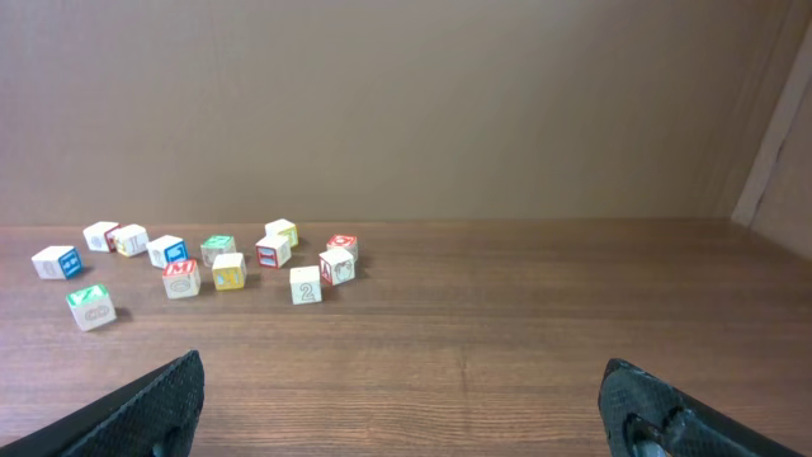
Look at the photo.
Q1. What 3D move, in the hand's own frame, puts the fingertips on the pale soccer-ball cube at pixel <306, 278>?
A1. left by 102 millimetres / down by 157 millimetres / forward by 298 millimetres

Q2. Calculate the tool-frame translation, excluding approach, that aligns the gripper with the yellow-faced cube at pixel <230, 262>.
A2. left by 195 millimetres / down by 156 millimetres

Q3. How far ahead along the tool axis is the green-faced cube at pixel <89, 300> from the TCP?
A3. 255 millimetres

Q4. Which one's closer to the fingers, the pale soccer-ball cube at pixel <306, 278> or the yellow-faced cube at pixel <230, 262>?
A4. the pale soccer-ball cube

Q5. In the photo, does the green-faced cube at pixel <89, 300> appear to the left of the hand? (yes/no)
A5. yes

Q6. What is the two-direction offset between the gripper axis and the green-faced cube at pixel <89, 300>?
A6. left by 304 millimetres / down by 157 millimetres

